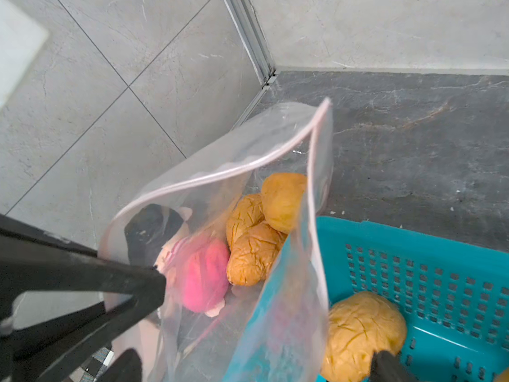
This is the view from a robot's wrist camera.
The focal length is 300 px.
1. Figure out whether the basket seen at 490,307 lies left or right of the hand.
Right
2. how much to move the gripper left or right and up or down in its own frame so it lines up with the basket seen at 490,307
17.4 centimetres right; 8.9 centimetres down
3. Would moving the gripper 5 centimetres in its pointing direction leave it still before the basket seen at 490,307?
Yep
